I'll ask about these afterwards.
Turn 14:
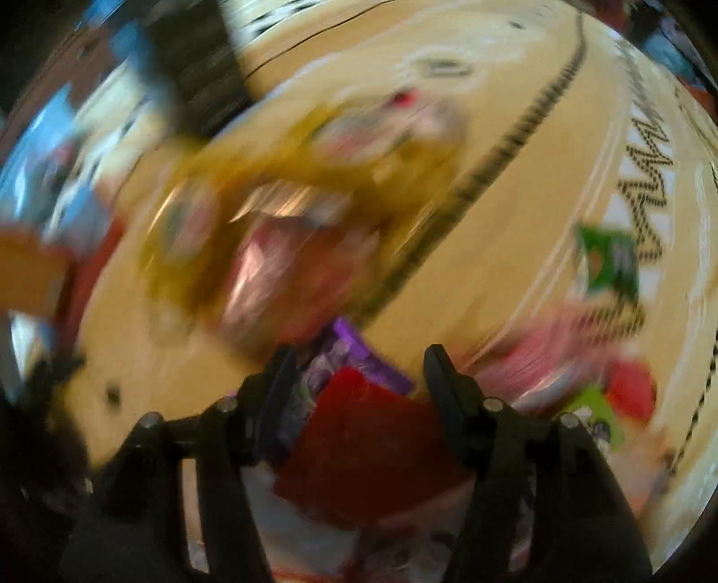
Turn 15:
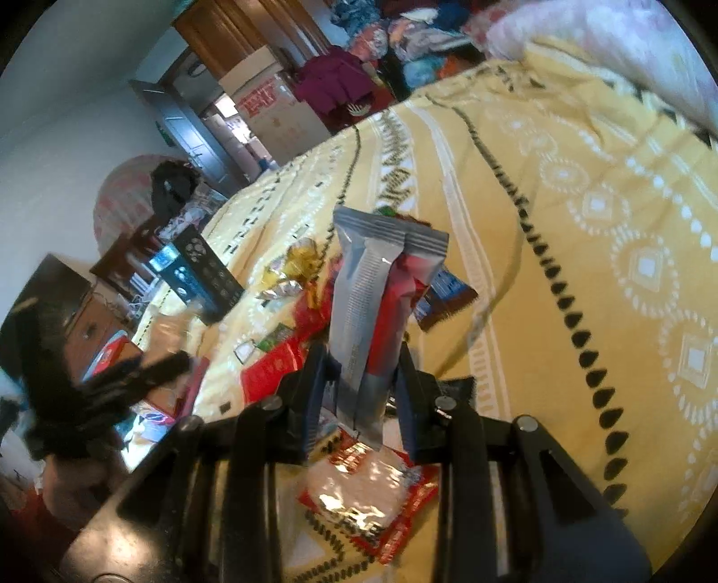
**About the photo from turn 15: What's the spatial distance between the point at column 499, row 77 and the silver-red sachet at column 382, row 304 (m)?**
From the point at column 499, row 77 to the silver-red sachet at column 382, row 304 it is 0.789m.

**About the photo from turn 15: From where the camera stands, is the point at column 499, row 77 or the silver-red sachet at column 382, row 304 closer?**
In the comparison between the point at column 499, row 77 and the silver-red sachet at column 382, row 304, the closer to the camera is the silver-red sachet at column 382, row 304.

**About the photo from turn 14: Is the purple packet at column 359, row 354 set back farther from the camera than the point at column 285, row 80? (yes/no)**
no

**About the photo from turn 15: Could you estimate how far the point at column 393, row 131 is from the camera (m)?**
The distance between the lens and the point at column 393, row 131 is 0.753m.

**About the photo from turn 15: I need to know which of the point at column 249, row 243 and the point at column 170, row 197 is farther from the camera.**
Of the two, the point at column 249, row 243 and the point at column 170, row 197, the farther is the point at column 170, row 197.

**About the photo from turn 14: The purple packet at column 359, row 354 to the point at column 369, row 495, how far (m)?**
Going straight from the purple packet at column 359, row 354 to the point at column 369, row 495 covers 0.067m.

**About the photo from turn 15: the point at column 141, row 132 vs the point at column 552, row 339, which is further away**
Depth comparison of the point at column 141, row 132 and the point at column 552, row 339: the farther is the point at column 141, row 132.

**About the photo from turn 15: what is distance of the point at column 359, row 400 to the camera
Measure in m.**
In camera coordinates, the point at column 359, row 400 has a depth of 0.102m.

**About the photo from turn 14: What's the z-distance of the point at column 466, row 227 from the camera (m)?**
The point at column 466, row 227 has a depth from the camera of 0.141m.

